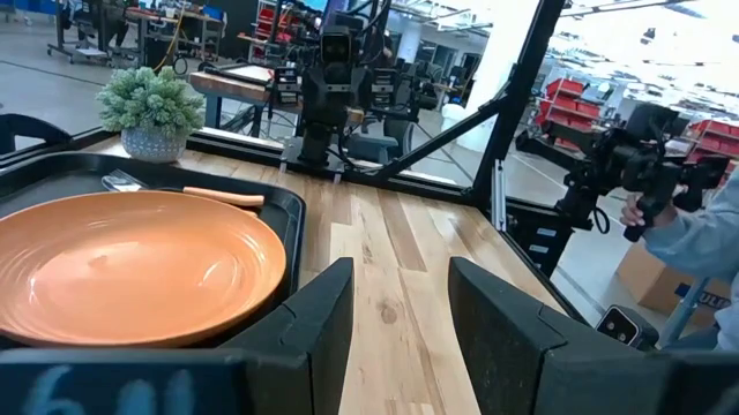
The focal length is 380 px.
* **fingertips to the plate @ x=140, y=269 along approach axis:** 22.5 cm
* **the plate @ x=140, y=269 horizontal side vs hand:** Left
